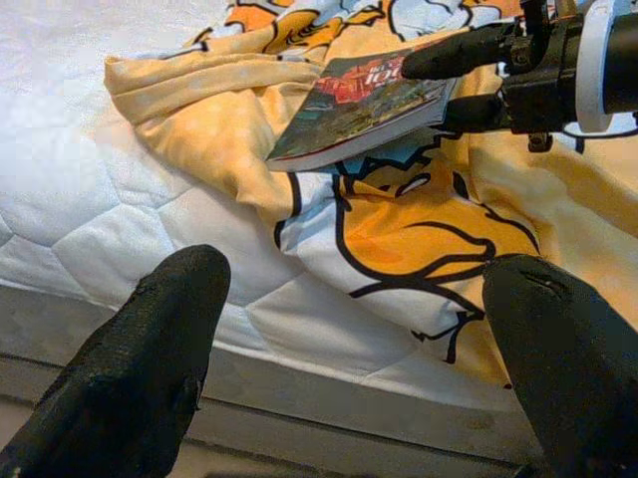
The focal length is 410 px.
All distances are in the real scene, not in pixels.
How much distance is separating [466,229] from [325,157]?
11.0 centimetres

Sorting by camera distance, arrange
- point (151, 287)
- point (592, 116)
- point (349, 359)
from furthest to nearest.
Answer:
point (349, 359) > point (592, 116) > point (151, 287)

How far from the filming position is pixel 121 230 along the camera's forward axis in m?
0.354

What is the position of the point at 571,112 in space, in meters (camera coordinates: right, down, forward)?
(0.126, -0.066, 0.206)

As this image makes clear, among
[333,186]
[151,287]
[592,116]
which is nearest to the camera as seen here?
[151,287]

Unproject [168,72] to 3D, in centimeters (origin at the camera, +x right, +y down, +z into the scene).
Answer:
(-13.2, -14.4, 34.1)

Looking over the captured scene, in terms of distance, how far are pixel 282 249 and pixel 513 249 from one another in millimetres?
157

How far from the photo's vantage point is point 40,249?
374mm

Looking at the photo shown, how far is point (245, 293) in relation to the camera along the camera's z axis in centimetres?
34.3

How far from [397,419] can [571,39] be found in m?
0.371

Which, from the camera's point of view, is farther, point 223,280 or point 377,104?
point 377,104

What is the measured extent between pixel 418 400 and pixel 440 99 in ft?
0.883

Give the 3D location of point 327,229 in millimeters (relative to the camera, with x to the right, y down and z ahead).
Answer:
(2, -8, 288)

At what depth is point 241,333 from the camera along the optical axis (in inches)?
14.32

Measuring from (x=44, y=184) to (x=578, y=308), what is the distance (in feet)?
1.400

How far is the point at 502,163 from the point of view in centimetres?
29.8

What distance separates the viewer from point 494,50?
21.8 centimetres

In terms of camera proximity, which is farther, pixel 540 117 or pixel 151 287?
pixel 540 117

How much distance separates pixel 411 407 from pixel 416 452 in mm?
143

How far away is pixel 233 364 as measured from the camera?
0.407 m

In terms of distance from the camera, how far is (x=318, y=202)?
290 millimetres

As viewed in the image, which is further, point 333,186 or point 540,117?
point 333,186

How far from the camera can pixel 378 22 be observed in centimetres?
50.6
